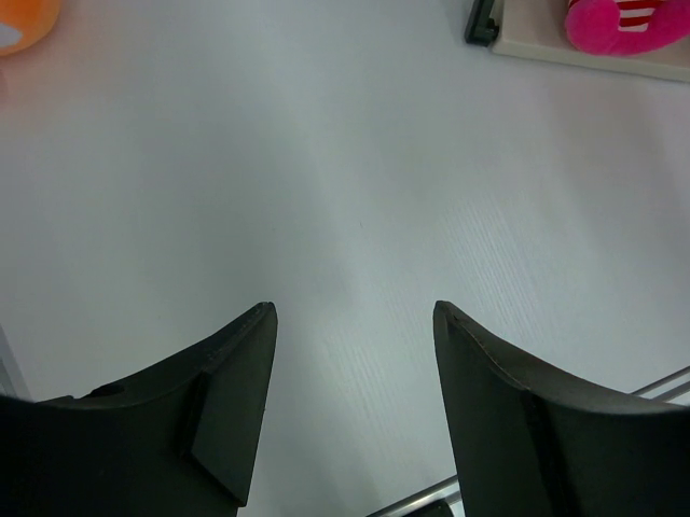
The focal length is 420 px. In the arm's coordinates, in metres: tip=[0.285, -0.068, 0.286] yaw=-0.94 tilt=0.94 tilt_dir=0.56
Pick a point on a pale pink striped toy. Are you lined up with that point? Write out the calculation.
Pale pink striped toy: pixel (602, 27)
Going straight down, the gripper lands at: (330, 295)
Offset right in the image ≈ 0.231 m
Offset up in the image ≈ 0.231 m
Image right, in the arm's axes = (cos(yaw), sin(yaw)) = (cos(-0.94), sin(-0.94)) = (0.590, -0.808)
Image up, in the arm's axes = (-sin(yaw), cos(yaw)) = (0.808, 0.590)
Move = offset right × image right + offset up × image up = 0.231 × (0.590, -0.808) + 0.231 × (0.808, 0.590) = (0.323, -0.050) m
Target = tip + move = (0.285, -0.068) + (0.323, -0.050) = (0.608, -0.118) m
Length of the move = √(0.323² + (-0.050)²) = 0.327 m
Lined up (within 0.02 m)? 0.327 ≥ 0.02, so no
